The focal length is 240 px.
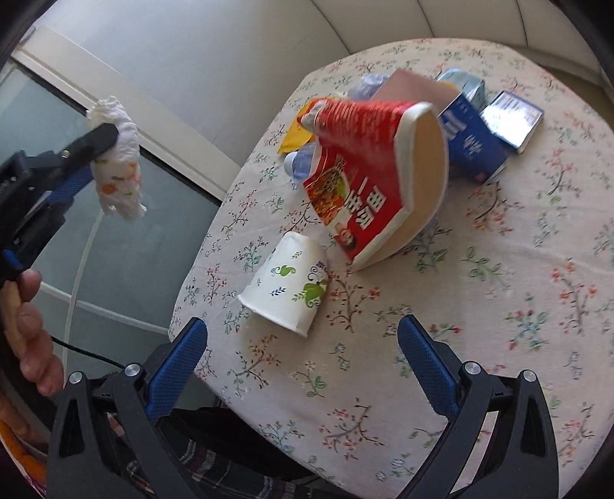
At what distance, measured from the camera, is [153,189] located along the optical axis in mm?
320

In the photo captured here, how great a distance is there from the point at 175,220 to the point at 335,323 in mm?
323

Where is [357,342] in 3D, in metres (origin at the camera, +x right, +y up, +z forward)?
(0.043, -0.069, 0.173)

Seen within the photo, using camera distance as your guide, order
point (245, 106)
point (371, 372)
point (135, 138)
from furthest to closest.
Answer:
point (245, 106) → point (371, 372) → point (135, 138)

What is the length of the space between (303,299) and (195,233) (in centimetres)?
29.8

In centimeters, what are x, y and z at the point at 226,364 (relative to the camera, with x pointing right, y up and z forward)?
(-8.6, -12.6, 23.9)

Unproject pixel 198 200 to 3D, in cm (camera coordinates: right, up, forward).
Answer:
(-18.6, 9.5, 38.9)

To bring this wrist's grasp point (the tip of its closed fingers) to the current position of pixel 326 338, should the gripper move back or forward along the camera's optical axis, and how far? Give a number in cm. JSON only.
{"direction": "forward", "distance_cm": 6.0}

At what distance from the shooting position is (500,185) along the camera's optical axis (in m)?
0.142

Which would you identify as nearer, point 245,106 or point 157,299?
point 157,299

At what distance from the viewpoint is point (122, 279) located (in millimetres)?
292

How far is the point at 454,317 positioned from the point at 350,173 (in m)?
0.128

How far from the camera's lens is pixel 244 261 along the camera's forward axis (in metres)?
0.289

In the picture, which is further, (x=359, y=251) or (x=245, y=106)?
(x=245, y=106)

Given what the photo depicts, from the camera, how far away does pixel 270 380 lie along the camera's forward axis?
20.1 centimetres

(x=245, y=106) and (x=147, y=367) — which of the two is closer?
(x=147, y=367)

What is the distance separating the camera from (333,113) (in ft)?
0.364

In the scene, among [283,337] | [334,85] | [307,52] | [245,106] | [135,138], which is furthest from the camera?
[307,52]

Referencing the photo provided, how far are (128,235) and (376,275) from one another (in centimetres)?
35.5

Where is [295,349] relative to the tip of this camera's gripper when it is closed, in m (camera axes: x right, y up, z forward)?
(-0.008, -0.049, 0.072)

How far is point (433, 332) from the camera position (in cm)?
14.2

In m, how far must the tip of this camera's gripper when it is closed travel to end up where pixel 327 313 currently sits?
0.074

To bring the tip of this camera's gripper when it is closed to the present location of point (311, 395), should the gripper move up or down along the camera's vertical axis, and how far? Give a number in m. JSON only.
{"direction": "down", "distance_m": 0.082}

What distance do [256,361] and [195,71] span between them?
589 mm

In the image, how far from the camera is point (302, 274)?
19.3 cm

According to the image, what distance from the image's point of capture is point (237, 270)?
0.293 metres

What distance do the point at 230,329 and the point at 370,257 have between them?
182 mm
